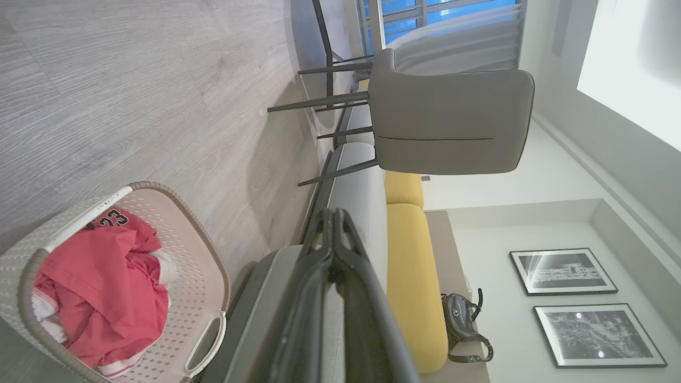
**Question:** Guess how far the spot at pixel (419, 244) is from the lens. Use m. Digits only.
**Answer:** 1.84

**Question:** Quick one: depth of the spot at pixel (307, 86)? Use m. Digits only.
**Answer:** 1.47

**Question:** What's the camera's distance to the spot at pixel (398, 223)? Use m. Digits only.
**Answer:** 2.01

**Question:** Between the spot at pixel (398, 223) and the spot at pixel (59, 322), how far is it? Use m. Digits only.
**Answer:** 1.89

**Question:** Tell me how far into the scene the spot at pixel (304, 18) sits, measured from the camera. Use m. Digits only.
**Answer:** 1.51

**Question:** What's the depth to the spot at pixel (59, 322)? Use m. Digits only.
**Answer:** 0.32

